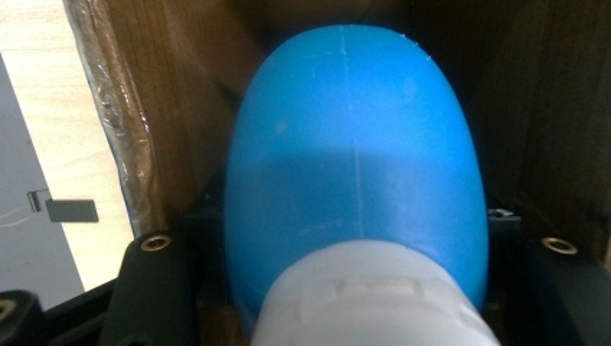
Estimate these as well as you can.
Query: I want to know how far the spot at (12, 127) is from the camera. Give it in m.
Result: about 0.275 meters
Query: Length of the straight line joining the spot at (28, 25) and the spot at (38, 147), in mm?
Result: about 96 millimeters
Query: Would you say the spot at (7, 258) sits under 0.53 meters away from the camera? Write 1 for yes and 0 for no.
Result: 1
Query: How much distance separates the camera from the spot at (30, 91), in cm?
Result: about 24.7 centimeters
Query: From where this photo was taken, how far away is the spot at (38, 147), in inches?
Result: about 10.3 inches
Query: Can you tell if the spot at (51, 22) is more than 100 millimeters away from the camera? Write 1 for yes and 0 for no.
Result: 1
